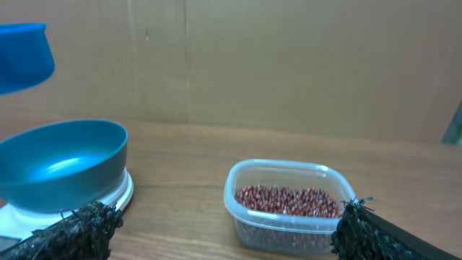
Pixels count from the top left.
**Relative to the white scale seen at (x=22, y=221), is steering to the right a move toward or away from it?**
Away from.

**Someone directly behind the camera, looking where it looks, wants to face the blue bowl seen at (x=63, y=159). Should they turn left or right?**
Left.

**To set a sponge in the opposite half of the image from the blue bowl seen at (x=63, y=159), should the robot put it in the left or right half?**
Right.

